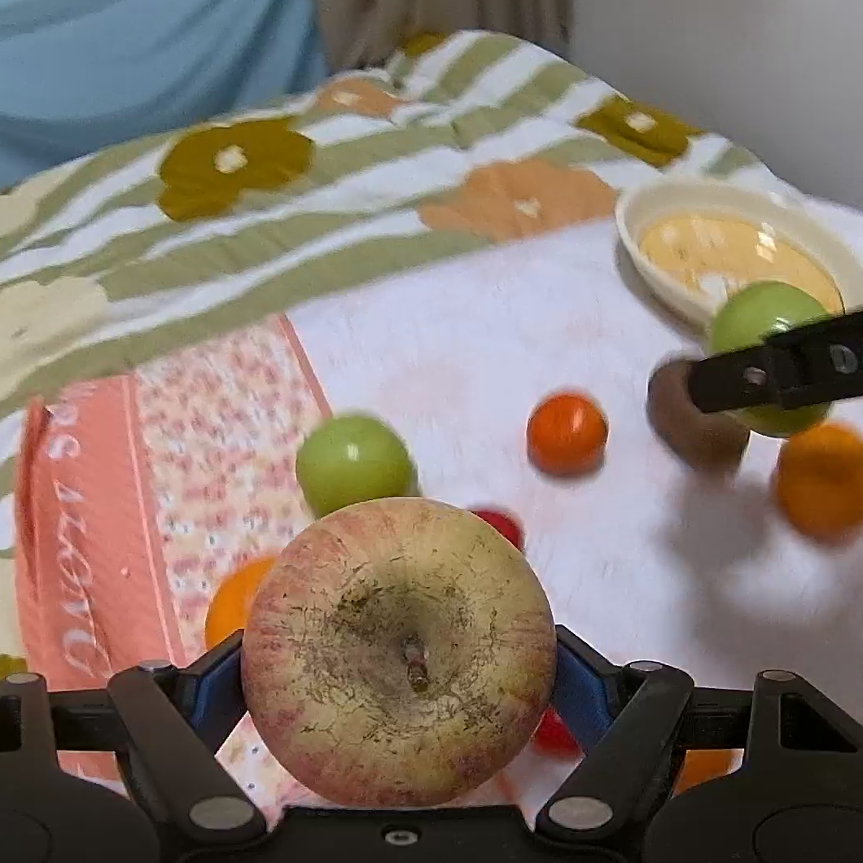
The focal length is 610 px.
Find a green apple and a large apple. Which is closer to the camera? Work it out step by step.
Green apple: pixel (351, 459), depth ~ 25.6 cm
Large apple: pixel (400, 650), depth ~ 11.3 cm
Comparison: 11.3 < 25.6
Answer: large apple
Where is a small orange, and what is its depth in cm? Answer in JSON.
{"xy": [830, 470], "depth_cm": 23.5}
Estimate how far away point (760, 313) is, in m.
0.171
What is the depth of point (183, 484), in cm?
31.3
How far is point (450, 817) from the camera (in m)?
0.062
